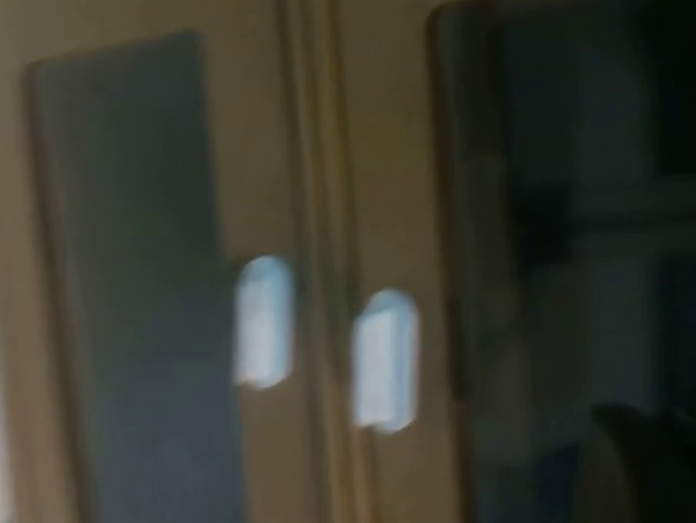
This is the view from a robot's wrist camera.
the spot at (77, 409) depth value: 31.8 centimeters
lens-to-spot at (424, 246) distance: 24.7 centimeters
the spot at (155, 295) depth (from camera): 29.4 centimeters
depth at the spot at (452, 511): 25.3 centimeters
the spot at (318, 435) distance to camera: 26.9 centimeters
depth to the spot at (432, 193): 24.4 centimeters
